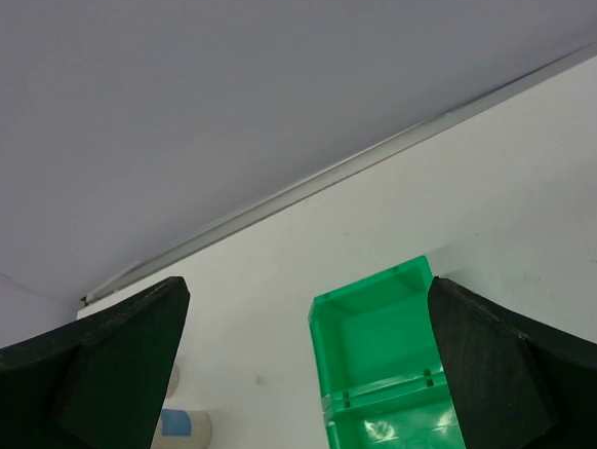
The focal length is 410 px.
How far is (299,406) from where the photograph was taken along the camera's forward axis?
0.522 m

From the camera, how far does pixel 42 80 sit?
18.41 inches

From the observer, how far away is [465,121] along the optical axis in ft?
1.822

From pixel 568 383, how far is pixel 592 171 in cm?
48.1

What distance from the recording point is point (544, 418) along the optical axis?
0.235 ft

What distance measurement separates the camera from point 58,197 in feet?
2.109

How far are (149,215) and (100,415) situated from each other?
0.665 meters

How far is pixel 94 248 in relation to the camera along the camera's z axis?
77.8 centimetres

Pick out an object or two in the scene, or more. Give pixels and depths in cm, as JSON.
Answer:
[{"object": "green bin", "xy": [325, 325], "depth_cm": 51.6}, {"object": "blue label", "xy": [181, 431], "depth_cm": 54.1}]

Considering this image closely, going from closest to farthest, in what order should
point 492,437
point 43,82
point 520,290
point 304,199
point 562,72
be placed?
point 492,437 → point 520,290 → point 43,82 → point 562,72 → point 304,199

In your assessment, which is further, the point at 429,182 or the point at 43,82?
the point at 429,182

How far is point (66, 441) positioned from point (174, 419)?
20.77 inches

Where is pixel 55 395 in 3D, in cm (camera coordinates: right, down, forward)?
(-4.6, 3.2, 7.6)

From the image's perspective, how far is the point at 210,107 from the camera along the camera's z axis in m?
0.534

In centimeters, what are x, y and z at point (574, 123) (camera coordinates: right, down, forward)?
(33.1, -12.0, 47.4)

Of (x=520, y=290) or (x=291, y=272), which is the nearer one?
(x=520, y=290)

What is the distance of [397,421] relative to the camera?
1.464ft

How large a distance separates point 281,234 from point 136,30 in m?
0.348
